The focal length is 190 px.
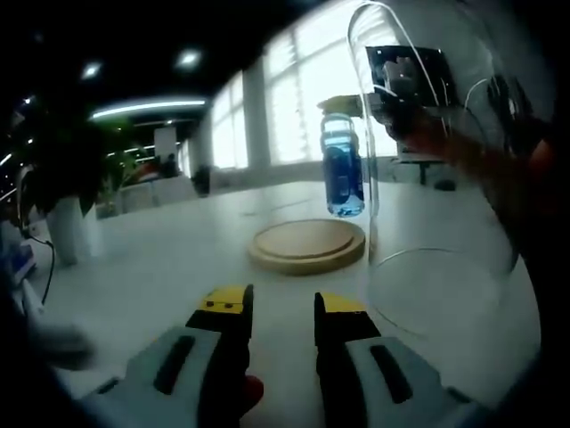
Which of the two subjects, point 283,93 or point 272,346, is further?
point 283,93

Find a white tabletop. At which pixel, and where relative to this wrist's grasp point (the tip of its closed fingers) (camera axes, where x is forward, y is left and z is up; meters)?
[161, 267], offset (0.099, 0.190, -0.039)

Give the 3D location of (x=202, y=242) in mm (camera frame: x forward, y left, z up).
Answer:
(331, 168, -65)

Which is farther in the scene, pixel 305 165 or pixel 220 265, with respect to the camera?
pixel 305 165

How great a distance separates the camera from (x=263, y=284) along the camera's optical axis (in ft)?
0.611

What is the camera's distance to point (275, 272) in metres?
0.211

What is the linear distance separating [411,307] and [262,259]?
173 millimetres

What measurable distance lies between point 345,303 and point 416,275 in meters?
0.120

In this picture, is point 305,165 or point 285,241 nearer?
point 285,241

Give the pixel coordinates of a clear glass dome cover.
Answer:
[427, 177]

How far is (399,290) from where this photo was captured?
0.471 feet

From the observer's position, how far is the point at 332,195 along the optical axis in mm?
319

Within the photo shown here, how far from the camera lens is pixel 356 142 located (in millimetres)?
297

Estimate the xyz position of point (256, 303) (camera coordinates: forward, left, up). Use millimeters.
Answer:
(155, 31, -87)

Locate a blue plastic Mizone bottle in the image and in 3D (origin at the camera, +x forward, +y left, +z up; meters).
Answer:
[342, 169], at (0.299, -0.086, 0.063)

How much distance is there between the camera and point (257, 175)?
106.03 inches

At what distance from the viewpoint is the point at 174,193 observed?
118.3 cm

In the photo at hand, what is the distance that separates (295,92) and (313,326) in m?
2.257

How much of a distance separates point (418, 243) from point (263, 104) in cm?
264.3

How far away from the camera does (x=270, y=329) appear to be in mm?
122
